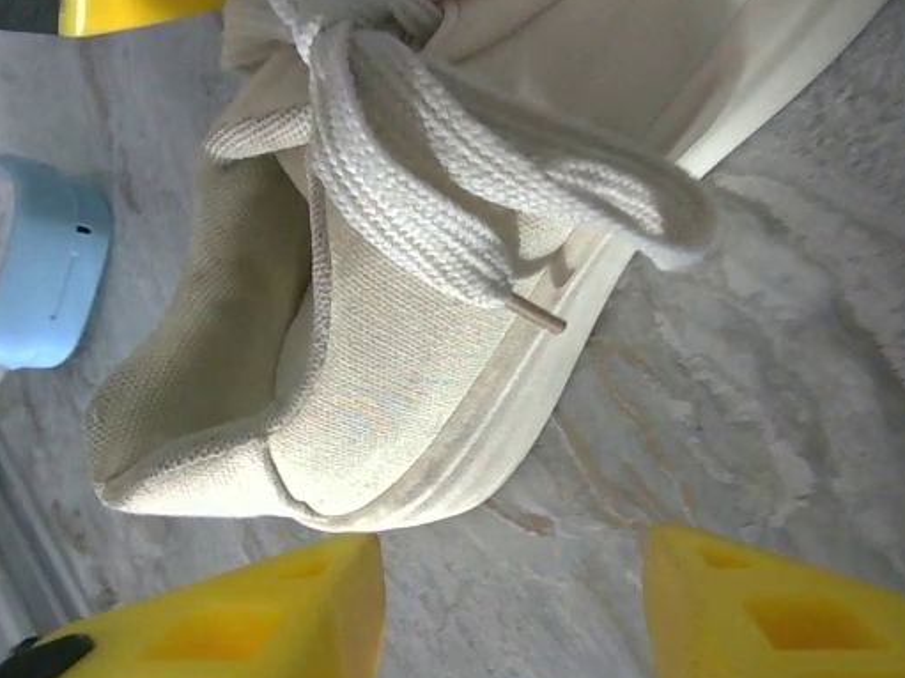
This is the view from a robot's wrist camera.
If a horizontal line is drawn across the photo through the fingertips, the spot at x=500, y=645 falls below it.
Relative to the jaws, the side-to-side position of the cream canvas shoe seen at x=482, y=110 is 0.2 inches to the left.
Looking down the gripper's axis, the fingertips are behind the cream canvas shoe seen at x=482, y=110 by 1.7 inches.
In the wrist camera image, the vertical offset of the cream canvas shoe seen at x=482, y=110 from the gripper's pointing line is 2.1 inches up.
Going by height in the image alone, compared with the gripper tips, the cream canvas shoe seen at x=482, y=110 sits higher.
